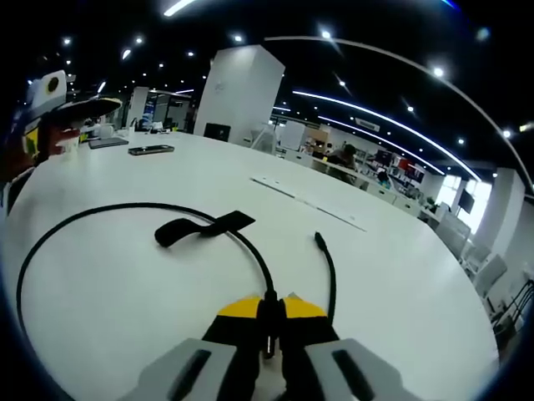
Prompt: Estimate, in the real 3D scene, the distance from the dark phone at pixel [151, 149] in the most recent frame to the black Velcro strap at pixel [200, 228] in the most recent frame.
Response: 19.1 inches

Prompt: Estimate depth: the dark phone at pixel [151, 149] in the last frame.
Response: 18.1 inches

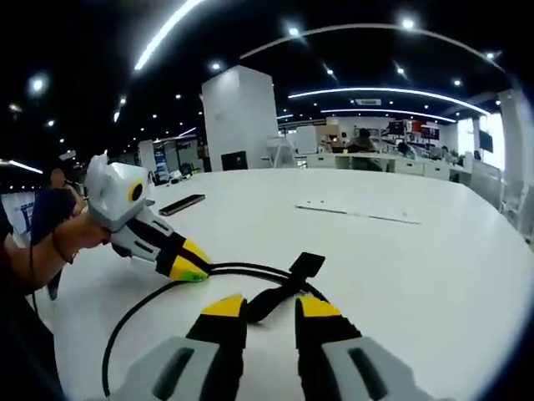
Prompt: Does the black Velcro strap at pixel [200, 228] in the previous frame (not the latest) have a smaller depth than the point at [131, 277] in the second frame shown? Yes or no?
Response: yes

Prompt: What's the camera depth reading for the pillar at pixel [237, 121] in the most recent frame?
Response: 99.8 inches

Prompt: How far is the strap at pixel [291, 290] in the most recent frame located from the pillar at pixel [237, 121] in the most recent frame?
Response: 113.4 inches

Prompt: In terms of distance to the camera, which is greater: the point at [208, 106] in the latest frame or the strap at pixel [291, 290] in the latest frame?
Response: the point at [208, 106] in the latest frame

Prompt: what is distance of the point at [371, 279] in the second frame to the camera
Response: 6.7 inches

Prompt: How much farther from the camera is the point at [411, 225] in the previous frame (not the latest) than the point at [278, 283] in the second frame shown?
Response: 12.9 inches

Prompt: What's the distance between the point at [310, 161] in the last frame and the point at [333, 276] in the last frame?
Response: 89.2 inches

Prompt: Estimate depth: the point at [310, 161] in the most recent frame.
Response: 89.0 inches

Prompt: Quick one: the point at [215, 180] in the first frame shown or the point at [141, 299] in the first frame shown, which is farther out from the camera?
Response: the point at [215, 180] in the first frame shown

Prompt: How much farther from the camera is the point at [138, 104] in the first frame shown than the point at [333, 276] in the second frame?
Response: 146.3 inches

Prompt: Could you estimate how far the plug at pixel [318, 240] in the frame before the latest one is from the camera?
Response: 9.0 inches

